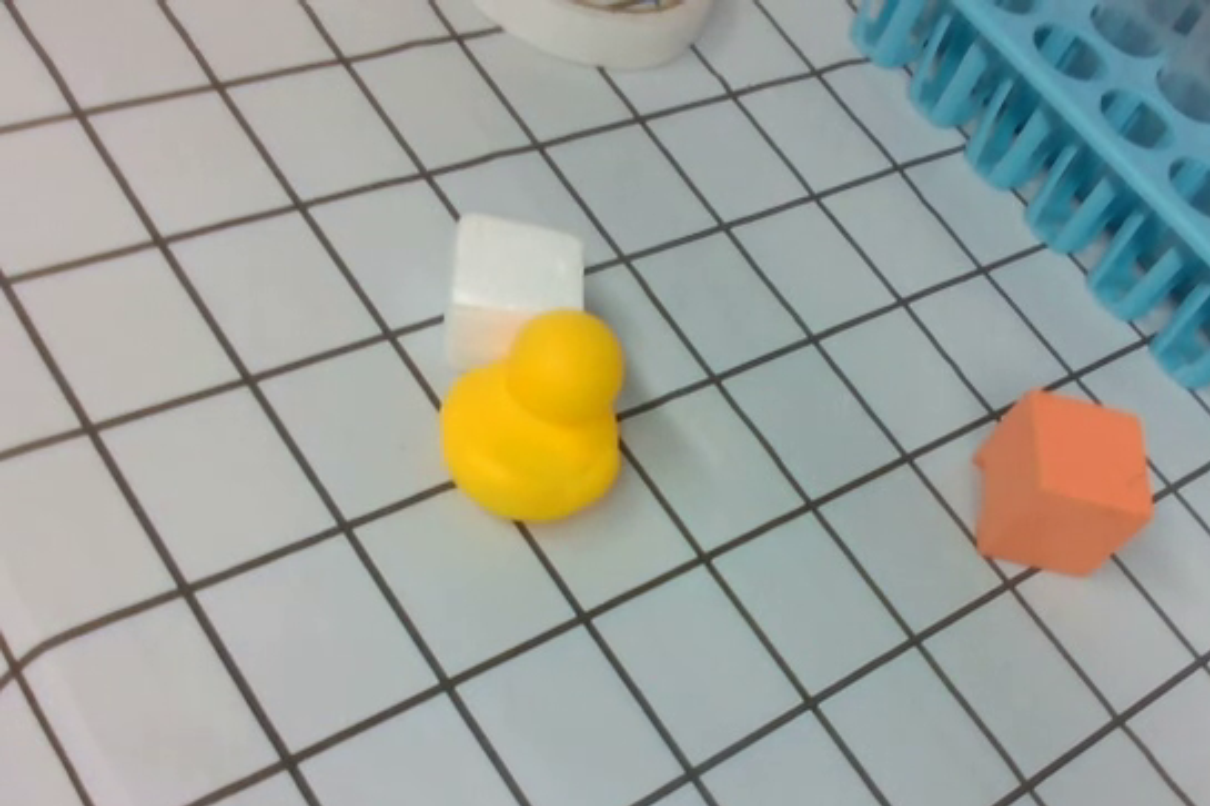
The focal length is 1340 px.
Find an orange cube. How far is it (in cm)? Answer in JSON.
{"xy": [1062, 482], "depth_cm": 36.1}
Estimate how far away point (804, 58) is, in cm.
47.8
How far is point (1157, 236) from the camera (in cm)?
44.8
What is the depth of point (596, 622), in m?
0.34
